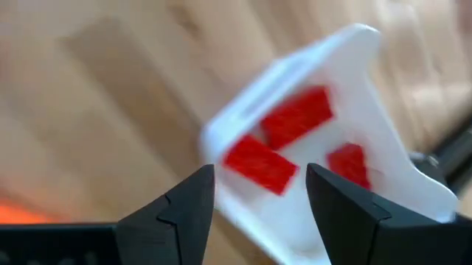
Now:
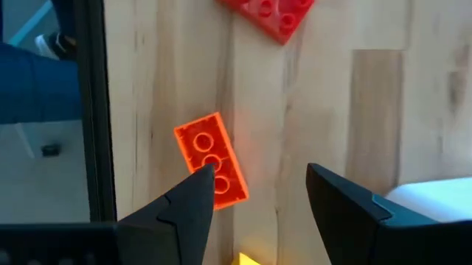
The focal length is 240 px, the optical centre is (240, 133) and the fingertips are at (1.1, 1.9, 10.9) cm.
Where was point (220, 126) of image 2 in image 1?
out of view
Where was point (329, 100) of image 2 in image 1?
[78, 104]
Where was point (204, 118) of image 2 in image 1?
out of view
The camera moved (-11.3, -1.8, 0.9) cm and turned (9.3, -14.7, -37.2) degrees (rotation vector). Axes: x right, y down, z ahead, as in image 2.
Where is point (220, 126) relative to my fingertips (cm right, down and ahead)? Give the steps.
Match in image 1: out of view, so can't triangulate
Estimated depth ~ 15.8 cm
Right of the camera = (x - centre x) * depth / focal length = (220 - 240) * 15.8 / 240 = -1.3 cm
Down from the camera = (y - centre y) * depth / focal length = (126 - 133) * 15.8 / 240 = -0.5 cm
Offset = (right, down, depth) - fingertips = (-1.3, -0.5, 15.8) - (1.1, 1.9, 10.9) = (-2.4, -2.4, 4.9) cm
Between the fingers? no
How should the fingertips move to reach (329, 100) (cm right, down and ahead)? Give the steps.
Match in image 1: (78, 104)
Lens distortion: small
Corrected for the turn = (78, 104) rotated by (-9.3, 14.7, 37.2) degrees = (186, 80)
Parallax in x = 186 - 329 = -143 px
Pixels from centre = 186 - 240 = -54 px
Depth = (focal length * move right - pixels from centre * move ahead) / parallax = (240 * (-11.3) - (-54) * 0.9) / (-143) = (-2712 - (-48.6)) / (-143) = -2663.4 / (-143) = 18.6 cm
Right of the camera = (x - centre x) * depth / focal length = (329 - 240) * 18.6 / 240 = 6.9 cm
Down from the camera = (y - centre y) * depth / focal length = (100 - 133) * 18.6 / 240 = -2.6 cm
Offset = (right, down, depth) - fingertips = (6.9, -2.6, 18.6) - (1.1, 1.9, 10.9) = (5.8, -4.5, 7.7) cm
Between the fingers? no
